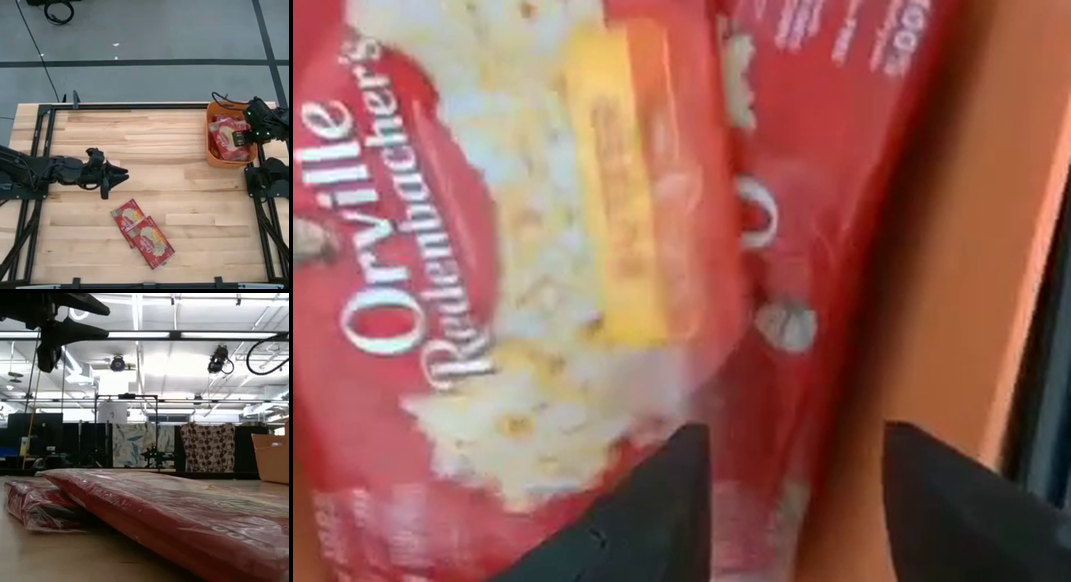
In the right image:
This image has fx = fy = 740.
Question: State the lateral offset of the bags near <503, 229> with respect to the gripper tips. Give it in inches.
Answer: Approximately 2.3in left.

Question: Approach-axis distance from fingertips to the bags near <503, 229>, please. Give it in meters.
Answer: Approx. 0.051m.

